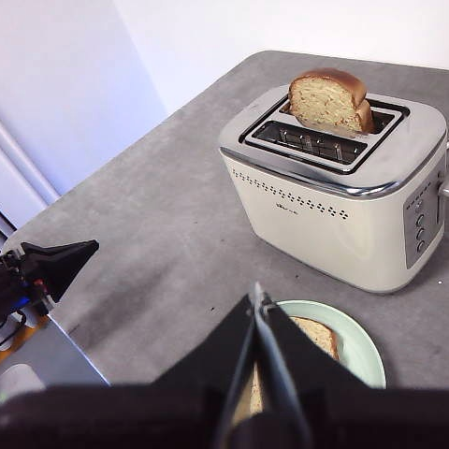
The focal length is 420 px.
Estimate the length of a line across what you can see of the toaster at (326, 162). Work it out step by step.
True size ≈ 28.5 cm
Opposite edges: (236, 114), (443, 225)
Size in the image = √((443 − 236)² + (225 − 114)²) = 235 px
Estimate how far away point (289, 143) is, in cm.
49.0
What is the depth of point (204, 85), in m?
1.386
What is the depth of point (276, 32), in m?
1.035
